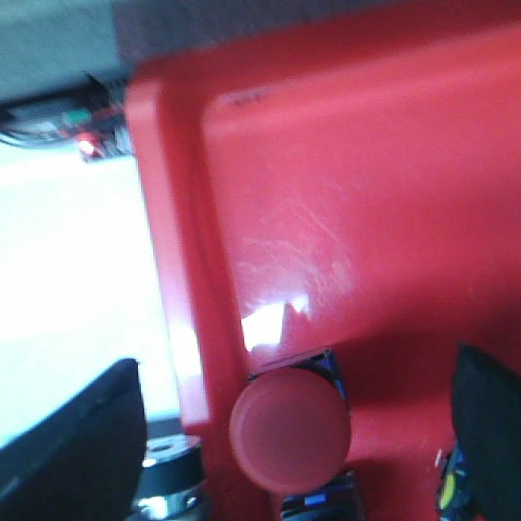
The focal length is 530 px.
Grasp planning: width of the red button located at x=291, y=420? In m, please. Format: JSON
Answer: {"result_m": 0.038}
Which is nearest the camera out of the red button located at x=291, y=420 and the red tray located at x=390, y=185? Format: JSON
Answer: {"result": "red button"}
